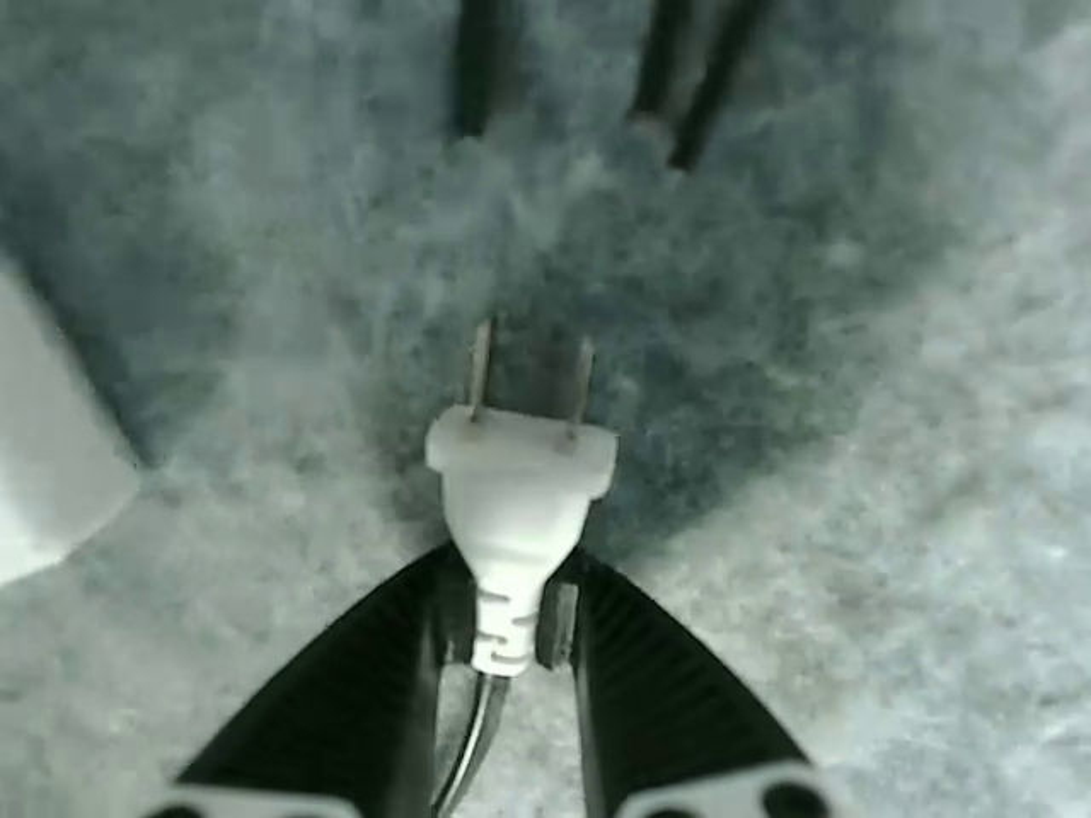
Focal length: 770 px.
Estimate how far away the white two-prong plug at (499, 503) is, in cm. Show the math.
Actual size ≈ 2.0 cm
Opposite edges: (442, 477), (579, 540)
Size in pixels = √((579 - 442)² + (540 - 477)²) = 151 px
Depth = focal length · actual size / size in pixels = 770 · 2.0 / 151 = 10.2 cm
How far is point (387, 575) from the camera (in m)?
0.120
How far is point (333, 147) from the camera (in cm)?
9.6
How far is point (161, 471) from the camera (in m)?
0.112
